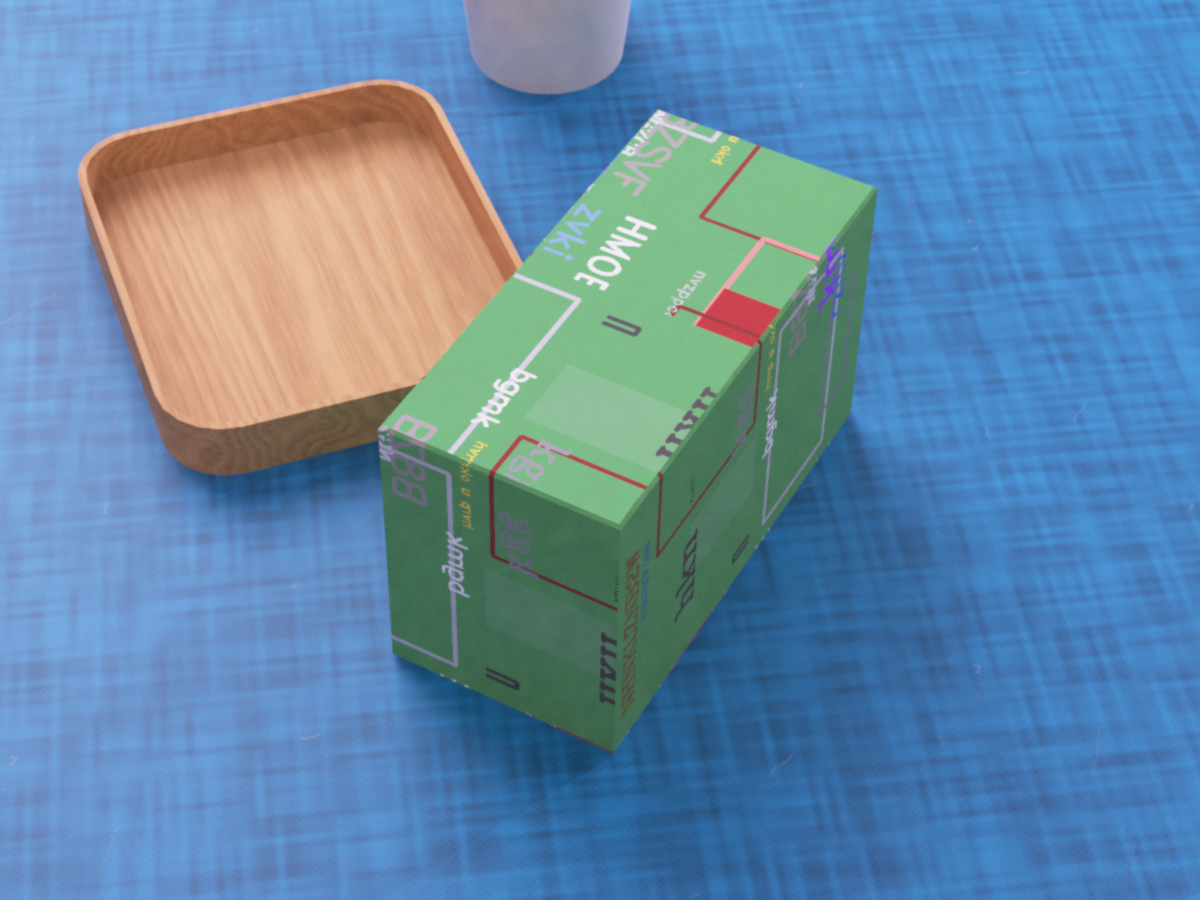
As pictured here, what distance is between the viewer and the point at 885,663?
2.022ft

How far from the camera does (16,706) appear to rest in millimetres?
603

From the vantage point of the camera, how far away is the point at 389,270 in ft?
2.318

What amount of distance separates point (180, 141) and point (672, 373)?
0.721ft

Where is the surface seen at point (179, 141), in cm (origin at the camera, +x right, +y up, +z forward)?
(-11.9, 8.7, 73.1)

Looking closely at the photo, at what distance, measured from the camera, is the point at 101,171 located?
0.724 metres

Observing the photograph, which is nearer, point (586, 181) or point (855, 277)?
point (855, 277)

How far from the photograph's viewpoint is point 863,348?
69.2 cm

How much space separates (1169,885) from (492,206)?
0.261 m

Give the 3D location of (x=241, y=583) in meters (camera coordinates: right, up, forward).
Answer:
(-0.087, -0.033, 0.630)

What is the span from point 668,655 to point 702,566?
2.2 centimetres

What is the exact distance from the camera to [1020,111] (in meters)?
0.765

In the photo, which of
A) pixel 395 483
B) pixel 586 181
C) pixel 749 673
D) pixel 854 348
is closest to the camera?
pixel 395 483

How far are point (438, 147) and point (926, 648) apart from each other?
219mm

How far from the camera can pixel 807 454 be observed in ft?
2.135

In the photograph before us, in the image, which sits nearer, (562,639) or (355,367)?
(562,639)

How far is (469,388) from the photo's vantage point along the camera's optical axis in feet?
1.865
